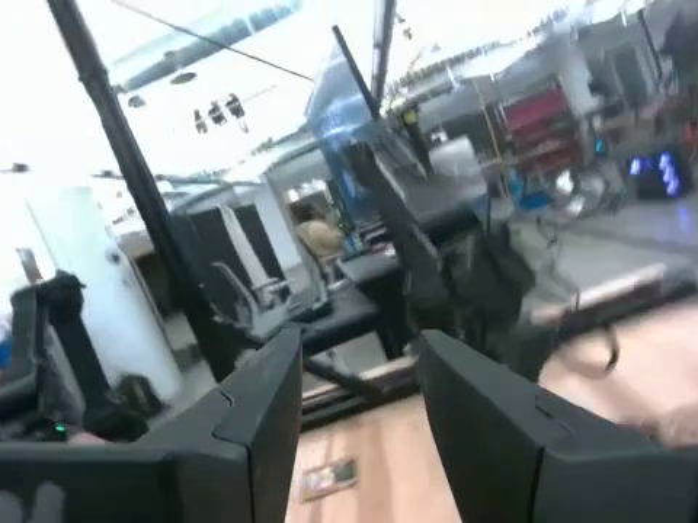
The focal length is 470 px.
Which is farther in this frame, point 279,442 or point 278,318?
point 278,318

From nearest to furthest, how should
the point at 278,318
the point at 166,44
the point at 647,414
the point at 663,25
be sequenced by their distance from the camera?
the point at 647,414 < the point at 278,318 < the point at 166,44 < the point at 663,25

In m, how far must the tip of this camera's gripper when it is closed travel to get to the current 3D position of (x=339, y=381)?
0.690

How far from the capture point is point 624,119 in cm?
444.7

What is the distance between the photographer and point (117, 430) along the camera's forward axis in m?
0.791

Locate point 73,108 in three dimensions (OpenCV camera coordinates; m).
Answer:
(-2.197, -1.223, 3.608)

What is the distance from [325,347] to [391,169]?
628mm

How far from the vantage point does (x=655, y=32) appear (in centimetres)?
424.5

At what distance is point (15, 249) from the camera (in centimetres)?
362.3

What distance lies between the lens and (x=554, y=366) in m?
0.689

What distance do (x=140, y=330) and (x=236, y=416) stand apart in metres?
4.307

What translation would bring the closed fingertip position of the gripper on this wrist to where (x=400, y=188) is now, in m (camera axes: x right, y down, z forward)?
(0.061, -0.110, 0.487)

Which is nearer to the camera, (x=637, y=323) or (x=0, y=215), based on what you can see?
(x=637, y=323)

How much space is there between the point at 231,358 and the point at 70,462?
2.549 feet

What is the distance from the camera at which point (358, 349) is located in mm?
1168

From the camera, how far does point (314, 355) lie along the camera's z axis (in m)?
1.145

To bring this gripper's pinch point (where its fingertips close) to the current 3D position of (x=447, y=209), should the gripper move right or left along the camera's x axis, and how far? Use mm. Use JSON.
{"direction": "right", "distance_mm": 108}

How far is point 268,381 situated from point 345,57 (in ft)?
3.614

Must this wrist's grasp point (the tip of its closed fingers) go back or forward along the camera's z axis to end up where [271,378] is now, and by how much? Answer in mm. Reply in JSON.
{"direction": "back", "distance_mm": 31}

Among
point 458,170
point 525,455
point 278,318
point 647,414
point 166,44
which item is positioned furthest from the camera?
point 166,44

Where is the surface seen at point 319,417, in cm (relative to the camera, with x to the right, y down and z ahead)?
(-5.1, 26.1, 78.6)

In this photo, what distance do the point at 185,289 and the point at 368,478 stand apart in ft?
1.311

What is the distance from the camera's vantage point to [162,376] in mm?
3953

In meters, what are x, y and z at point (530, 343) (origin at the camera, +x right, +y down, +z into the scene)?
(0.185, 0.085, 0.500)

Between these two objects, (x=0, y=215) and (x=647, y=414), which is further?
(x=0, y=215)

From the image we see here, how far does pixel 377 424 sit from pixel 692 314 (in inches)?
18.43

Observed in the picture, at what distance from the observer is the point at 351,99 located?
1.146 m
